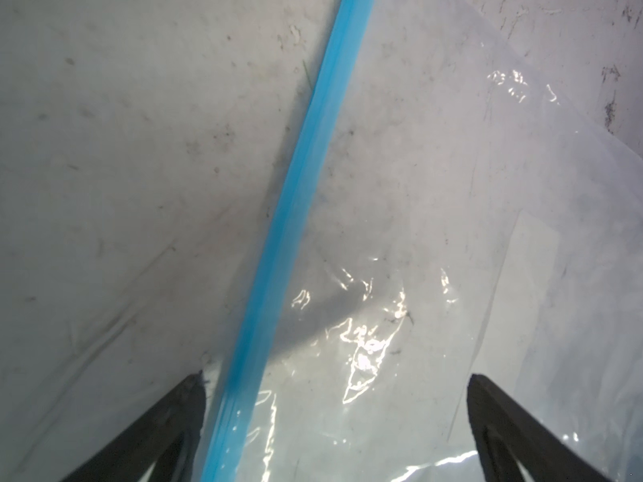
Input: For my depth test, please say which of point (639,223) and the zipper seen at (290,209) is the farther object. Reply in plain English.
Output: Point (639,223), I'd say.
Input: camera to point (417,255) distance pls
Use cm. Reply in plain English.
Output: Roughly 13.0cm from the viewpoint.
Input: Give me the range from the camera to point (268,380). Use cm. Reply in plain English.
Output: The depth is 11.1cm.
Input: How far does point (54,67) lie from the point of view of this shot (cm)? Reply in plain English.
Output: It's about 7.5cm away.
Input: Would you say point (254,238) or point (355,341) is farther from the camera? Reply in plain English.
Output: The farther one is point (355,341).
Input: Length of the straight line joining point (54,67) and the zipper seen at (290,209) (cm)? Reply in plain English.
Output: Just about 7.2cm.
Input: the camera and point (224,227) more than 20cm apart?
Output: nope
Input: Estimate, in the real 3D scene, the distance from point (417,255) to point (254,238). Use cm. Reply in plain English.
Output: approx 7.8cm
